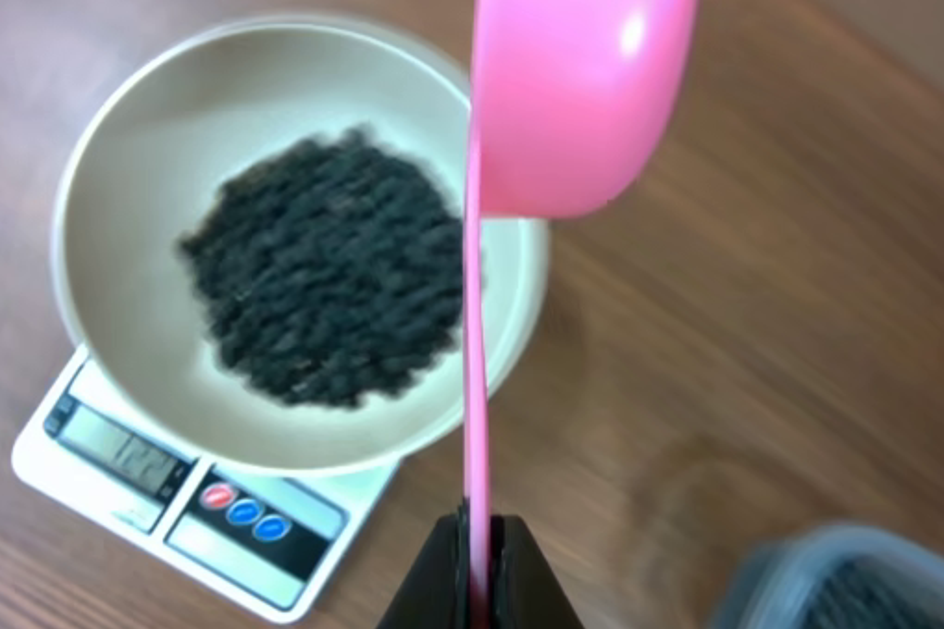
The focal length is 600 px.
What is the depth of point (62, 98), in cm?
30.4
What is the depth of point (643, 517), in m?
0.329
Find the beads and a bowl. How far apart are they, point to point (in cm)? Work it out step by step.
Beads: pixel (332, 261), depth ≈ 25.6 cm
Bowl: pixel (100, 178), depth ≈ 21.3 cm
Gap in the image plane ≈ 7.7 cm
Depth gap = 25.6 - 21.3 = 4.3 cm
Distance = √(gap in the image plane² + depth gap²) = √(7.7² + 4.3²) = 8.8 cm
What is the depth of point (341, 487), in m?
0.283
